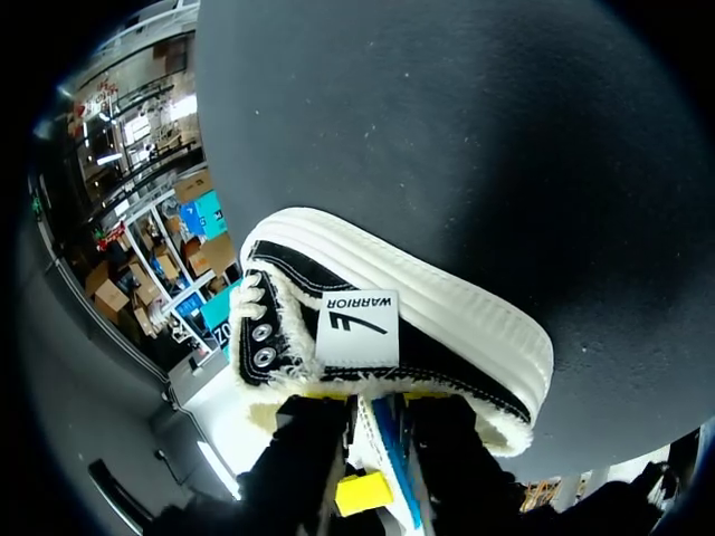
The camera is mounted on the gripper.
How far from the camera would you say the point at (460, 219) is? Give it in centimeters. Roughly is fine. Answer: about 9 centimeters
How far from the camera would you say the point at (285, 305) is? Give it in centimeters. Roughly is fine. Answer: about 11 centimeters
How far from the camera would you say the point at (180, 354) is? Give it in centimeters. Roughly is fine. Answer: about 257 centimeters
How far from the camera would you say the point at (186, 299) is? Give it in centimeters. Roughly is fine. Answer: about 212 centimeters
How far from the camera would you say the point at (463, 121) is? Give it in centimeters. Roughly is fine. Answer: about 6 centimeters
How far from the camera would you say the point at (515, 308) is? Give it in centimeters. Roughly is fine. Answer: about 9 centimeters
